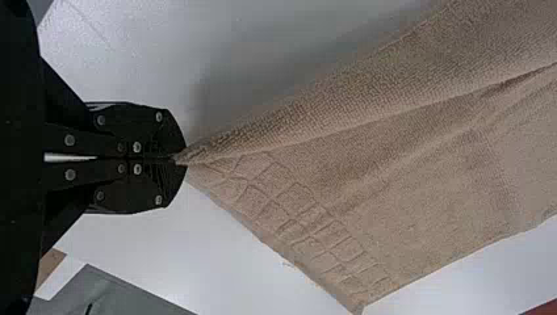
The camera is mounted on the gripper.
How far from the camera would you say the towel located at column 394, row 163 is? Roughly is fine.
0.24 meters
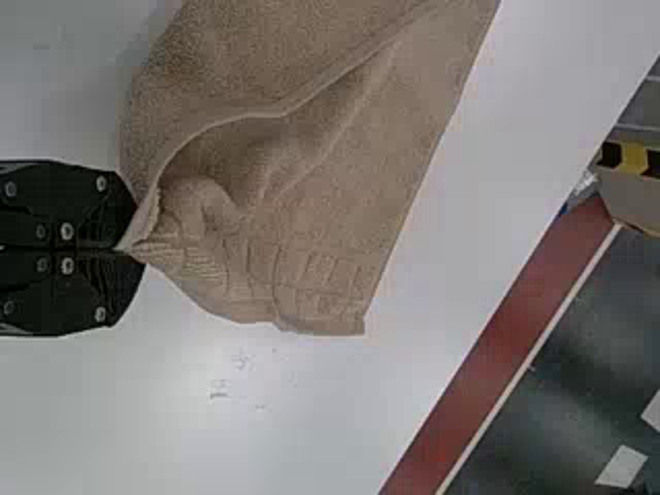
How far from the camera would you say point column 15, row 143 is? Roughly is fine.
0.21 meters
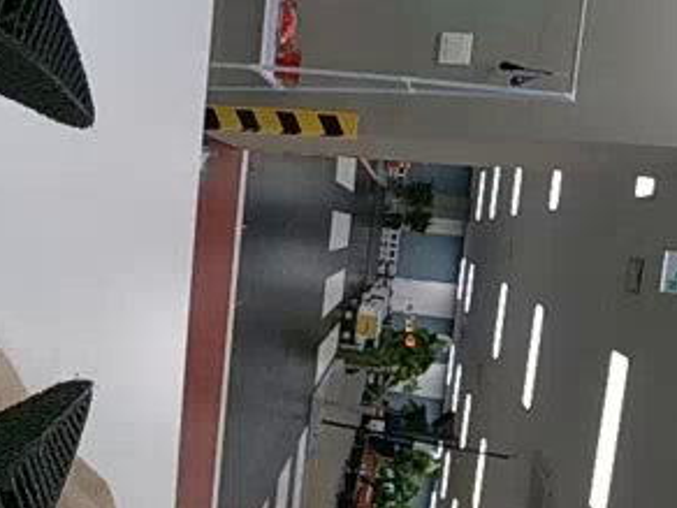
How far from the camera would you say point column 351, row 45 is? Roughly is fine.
2.16 meters
